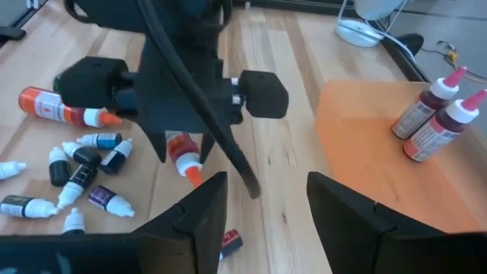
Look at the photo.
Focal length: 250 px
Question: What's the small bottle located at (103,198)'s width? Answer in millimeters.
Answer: 17

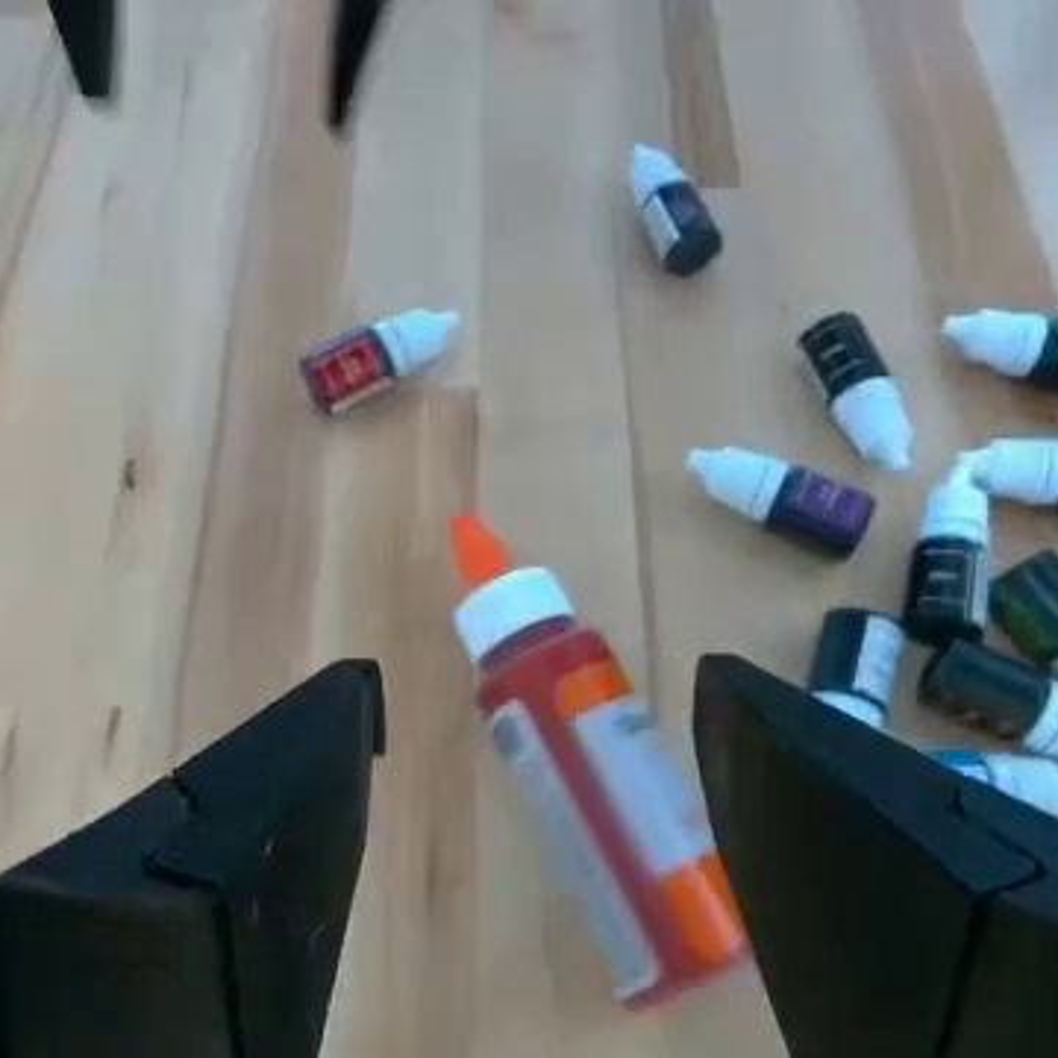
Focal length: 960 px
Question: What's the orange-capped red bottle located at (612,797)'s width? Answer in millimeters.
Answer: 32

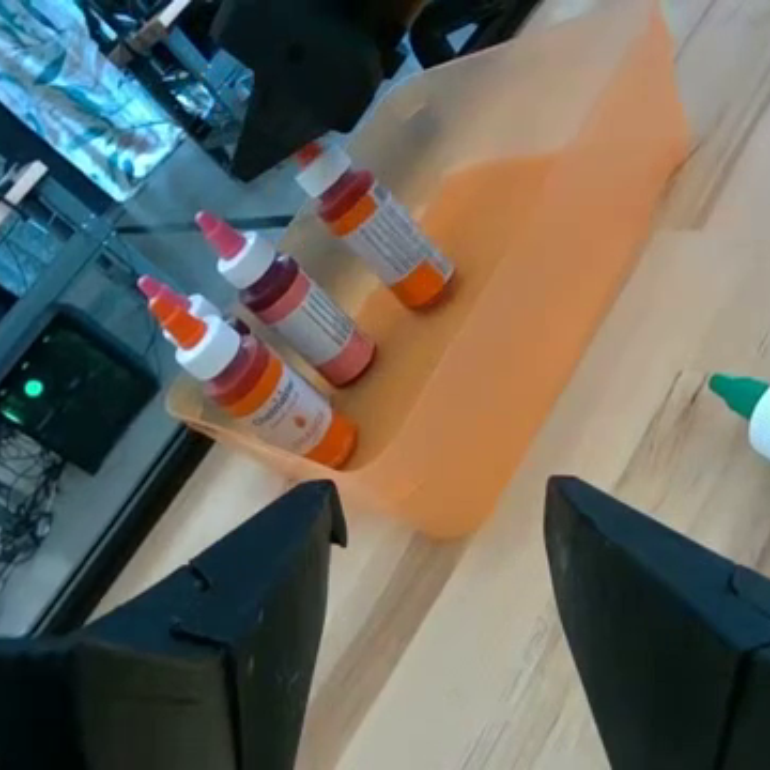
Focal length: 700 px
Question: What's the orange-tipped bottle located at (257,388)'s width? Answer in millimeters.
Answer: 32

